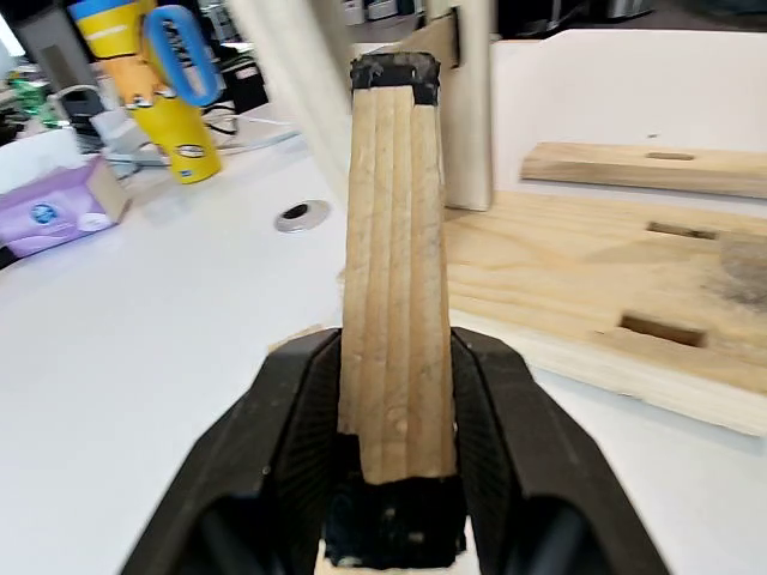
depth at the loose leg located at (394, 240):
10.1 centimetres
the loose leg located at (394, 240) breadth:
2.7 centimetres
